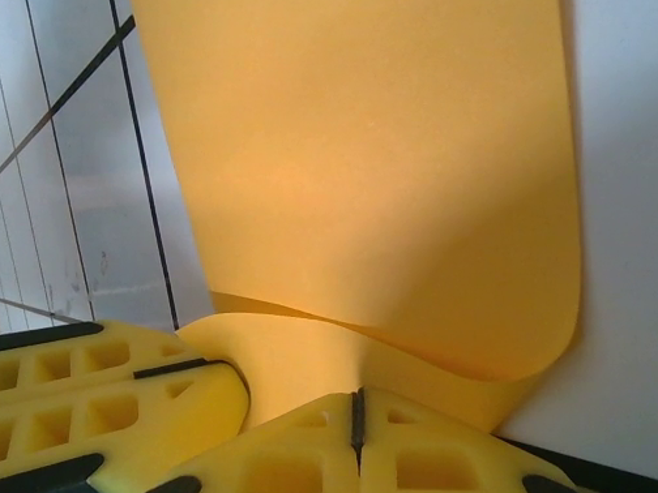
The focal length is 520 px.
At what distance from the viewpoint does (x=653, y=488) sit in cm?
5.9

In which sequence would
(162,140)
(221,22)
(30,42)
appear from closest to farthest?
(221,22) → (162,140) → (30,42)

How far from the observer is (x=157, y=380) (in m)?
0.12

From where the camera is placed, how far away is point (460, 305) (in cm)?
7.5

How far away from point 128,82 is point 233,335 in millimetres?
86

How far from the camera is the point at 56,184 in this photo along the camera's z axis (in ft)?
0.82

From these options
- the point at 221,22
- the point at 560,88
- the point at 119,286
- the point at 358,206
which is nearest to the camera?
the point at 560,88

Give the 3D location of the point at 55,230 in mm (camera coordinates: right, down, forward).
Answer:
(-141, -9, 270)

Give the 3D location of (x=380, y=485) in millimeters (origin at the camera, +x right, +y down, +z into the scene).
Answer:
(6, 29, 62)

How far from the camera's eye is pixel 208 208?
130 mm

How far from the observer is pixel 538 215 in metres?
0.06

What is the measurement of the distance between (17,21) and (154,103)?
16.1cm

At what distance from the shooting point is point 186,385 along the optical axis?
12.5 cm

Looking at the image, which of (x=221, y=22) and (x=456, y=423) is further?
(x=221, y=22)

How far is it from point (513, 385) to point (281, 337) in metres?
0.06

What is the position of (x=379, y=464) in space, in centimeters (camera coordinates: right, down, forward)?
(0.6, 2.8, 6.7)

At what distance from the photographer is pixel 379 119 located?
0.08 meters

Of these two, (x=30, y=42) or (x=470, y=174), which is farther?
(x=30, y=42)

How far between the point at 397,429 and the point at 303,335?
36mm

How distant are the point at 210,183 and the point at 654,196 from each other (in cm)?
9.8

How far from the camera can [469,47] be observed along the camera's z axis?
0.06m

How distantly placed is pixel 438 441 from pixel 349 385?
0.03m

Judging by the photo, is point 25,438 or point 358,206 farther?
point 25,438
